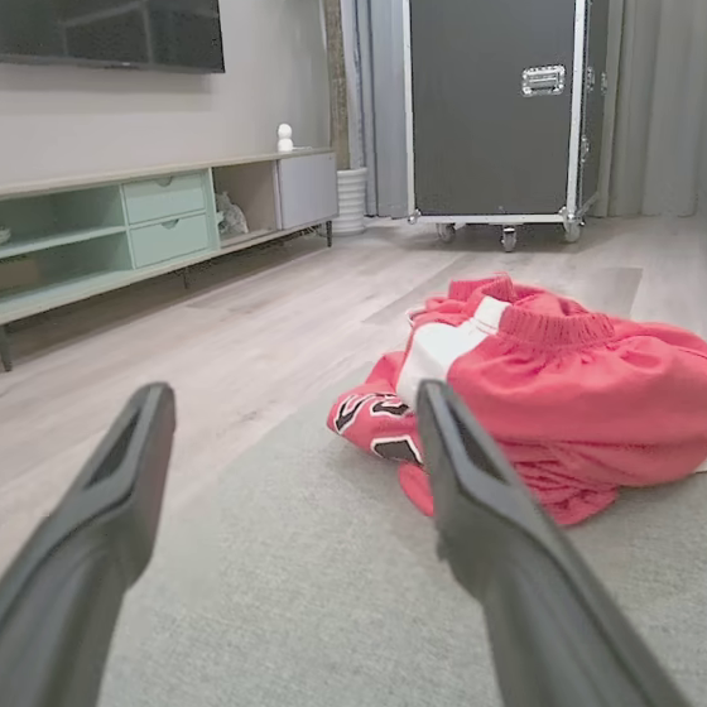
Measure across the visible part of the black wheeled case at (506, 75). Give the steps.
True size ~ 73.2 cm
Endpoints: (406, 78), (586, 74)
Apparent size = sqrt((586 - 406)**2 + (78 - 74)**2) = 180 px
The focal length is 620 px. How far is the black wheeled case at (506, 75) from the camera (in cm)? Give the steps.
Distance = focal length * true size / apparent size = 620 * 73.2 / 180 = 252.1 cm
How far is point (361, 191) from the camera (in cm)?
351.7
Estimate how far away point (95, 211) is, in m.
2.113
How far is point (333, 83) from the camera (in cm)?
344.4
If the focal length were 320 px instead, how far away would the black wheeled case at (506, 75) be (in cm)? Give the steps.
Distance = focal length * true size / apparent size = 320 * 73.2 / 180 = 130.1 cm
